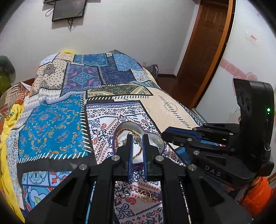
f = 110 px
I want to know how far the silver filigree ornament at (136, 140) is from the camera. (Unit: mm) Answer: 201 mm
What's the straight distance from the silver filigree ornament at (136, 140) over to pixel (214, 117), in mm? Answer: 1168 mm
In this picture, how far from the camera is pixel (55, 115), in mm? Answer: 221 mm
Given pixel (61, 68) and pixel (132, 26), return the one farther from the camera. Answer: pixel (132, 26)
